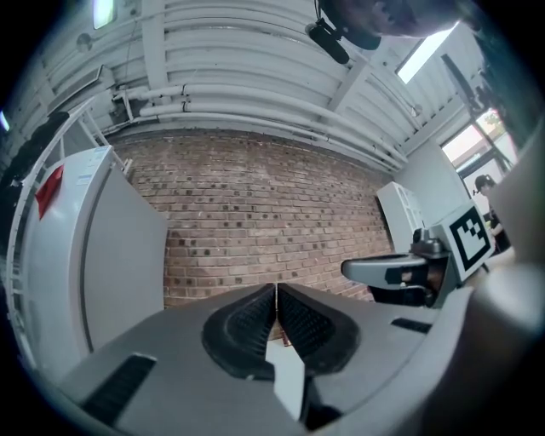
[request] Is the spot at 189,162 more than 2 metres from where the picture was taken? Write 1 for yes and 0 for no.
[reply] 0
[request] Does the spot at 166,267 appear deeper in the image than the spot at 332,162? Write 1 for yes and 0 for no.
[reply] 0
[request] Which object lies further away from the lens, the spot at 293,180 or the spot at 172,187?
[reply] spot at 293,180
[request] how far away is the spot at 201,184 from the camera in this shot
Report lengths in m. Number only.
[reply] 0.86
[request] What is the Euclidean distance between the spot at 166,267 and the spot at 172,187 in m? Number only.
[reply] 0.56
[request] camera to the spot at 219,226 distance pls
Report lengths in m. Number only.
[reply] 0.79
